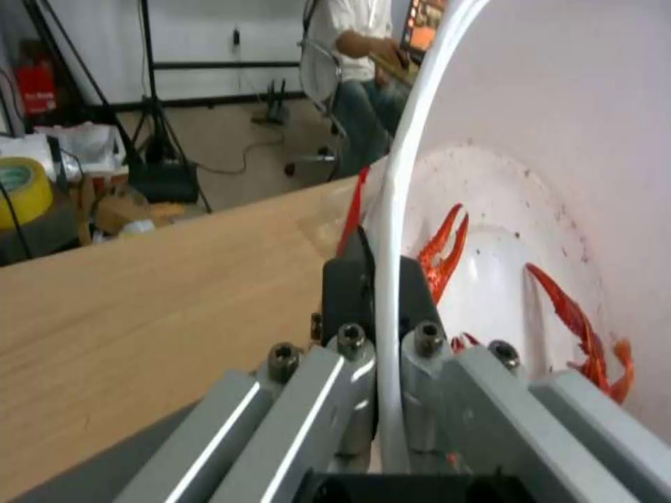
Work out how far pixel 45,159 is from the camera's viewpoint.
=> I'd say 896mm.
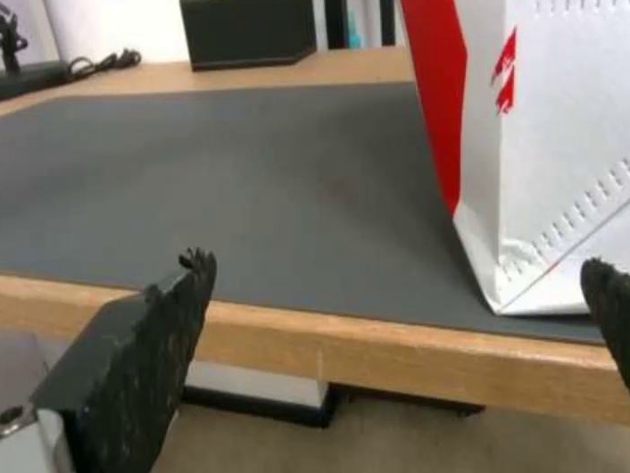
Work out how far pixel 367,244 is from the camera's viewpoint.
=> I'd say 268mm.
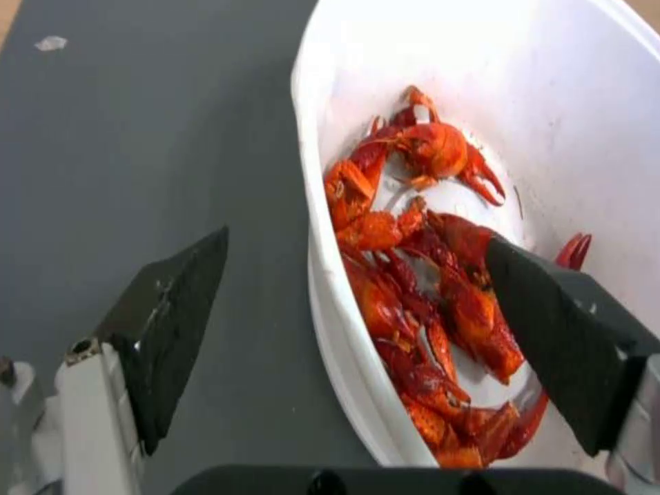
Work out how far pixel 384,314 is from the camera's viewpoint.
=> I'd say 162mm.
